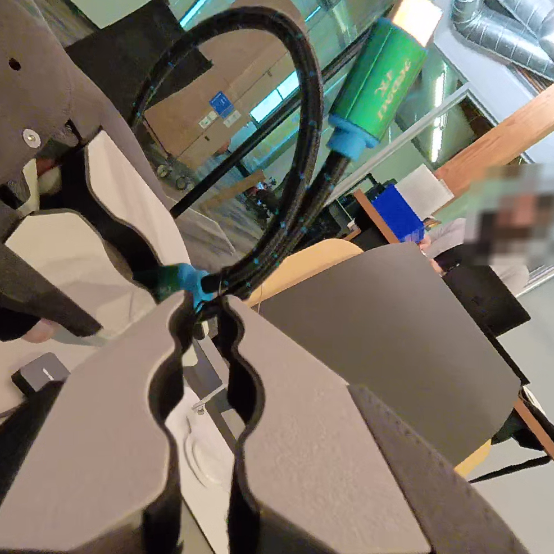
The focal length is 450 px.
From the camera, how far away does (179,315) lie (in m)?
0.116

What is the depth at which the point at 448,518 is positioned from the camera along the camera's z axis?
0.226 ft

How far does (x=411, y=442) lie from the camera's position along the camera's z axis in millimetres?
83

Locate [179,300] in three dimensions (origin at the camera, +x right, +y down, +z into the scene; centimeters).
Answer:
(-2.8, 0.7, 12.1)

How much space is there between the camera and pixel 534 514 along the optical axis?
13.799 ft

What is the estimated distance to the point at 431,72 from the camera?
484.5 centimetres

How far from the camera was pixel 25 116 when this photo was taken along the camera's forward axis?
0.454ft

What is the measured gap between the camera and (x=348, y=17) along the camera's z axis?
16.758 ft

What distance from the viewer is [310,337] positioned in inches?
21.95

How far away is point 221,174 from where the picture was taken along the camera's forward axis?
2113mm

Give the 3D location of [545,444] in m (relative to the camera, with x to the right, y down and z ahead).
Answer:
(0.888, 0.587, 1.636)

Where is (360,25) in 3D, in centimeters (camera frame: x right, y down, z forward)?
(71.2, -233.2, 491.3)
